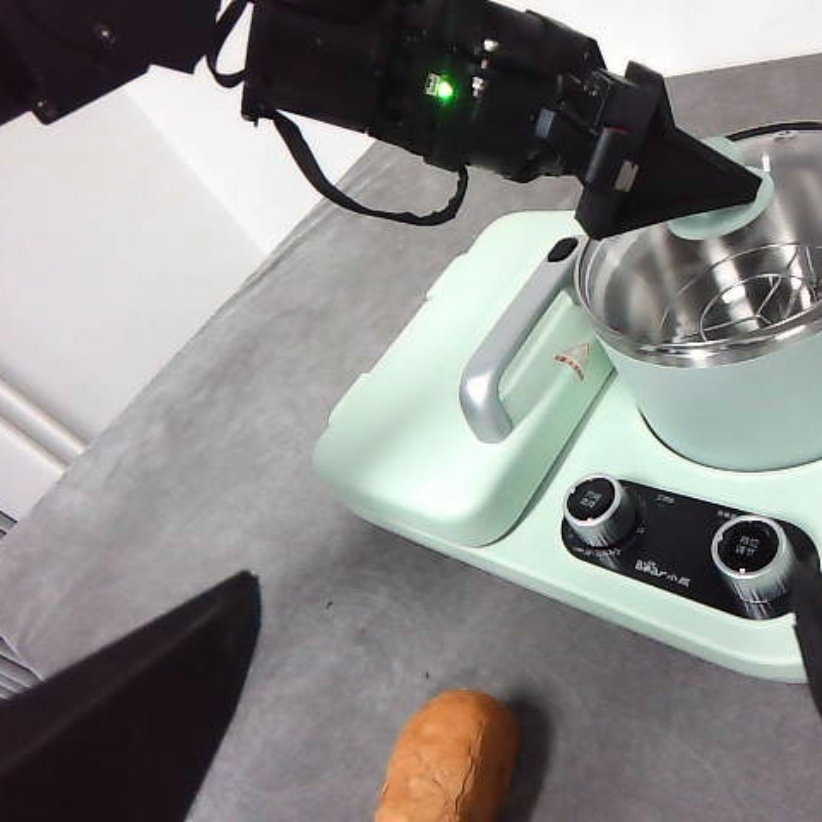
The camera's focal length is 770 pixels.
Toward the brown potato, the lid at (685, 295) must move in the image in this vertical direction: down.
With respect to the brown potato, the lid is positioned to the right in the frame.
